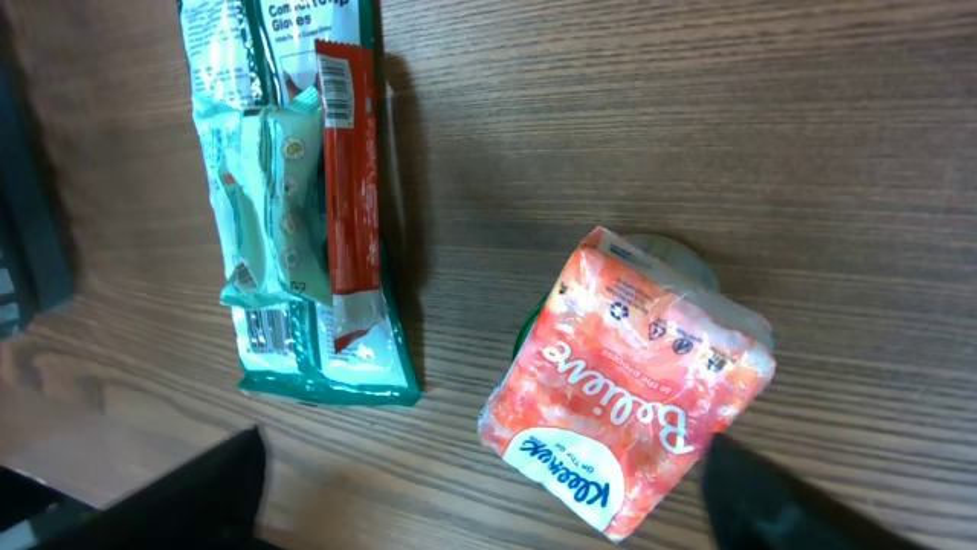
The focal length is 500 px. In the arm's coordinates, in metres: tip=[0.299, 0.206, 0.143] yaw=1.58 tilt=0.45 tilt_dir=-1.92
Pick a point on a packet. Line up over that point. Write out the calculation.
Packet: pixel (643, 365)
Spot straight below the gripper: (551, 364)
Error right in the picture ~ 0.024 m
Error up in the picture ~ 0.005 m
Picture right, in the arm's axes = (cos(yaw), sin(yaw)) = (cos(1.58), sin(1.58)) = (-0.009, 1.000)
Picture up, in the arm's axes = (-sin(yaw), cos(yaw)) = (-1.000, -0.009)
Move = error right * picture right + error up * picture up = 0.024 * (-0.009, 1.000) + 0.005 * (-1.000, -0.009) = (-0.005, 0.024) m
New position = tip + move = (0.299, 0.206) + (-0.005, 0.024) = (0.294, 0.230) m
Length of the move = sqrt((-0.005)**2 + 0.024**2) = 0.025 m
Already lined up (within 0.02 m)? 0.025 >= 0.02, so no
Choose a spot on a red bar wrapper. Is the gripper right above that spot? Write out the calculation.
Red bar wrapper: pixel (344, 60)
Spot straight below the gripper: (551, 364)
Error right in the picture ~ -0.131 m
Error up in the picture ~ 0.093 m
Picture right, in the arm's axes = (cos(yaw), sin(yaw)) = (cos(1.58), sin(1.58)) = (-0.009, 1.000)
Picture up, in the arm's axes = (-sin(yaw), cos(yaw)) = (-1.000, -0.009)
Move = error right * picture right + error up * picture up = -0.131 * (-0.009, 1.000) + 0.093 * (-1.000, -0.009) = (-0.092, -0.132) m
New position = tip + move = (0.299, 0.206) + (-0.092, -0.132) = (0.207, 0.074) m
Length of the move = sqrt((-0.092)**2 + (-0.132)**2) = 0.161 m
Lined up (within 0.02 m)? 0.161 >= 0.02, so no
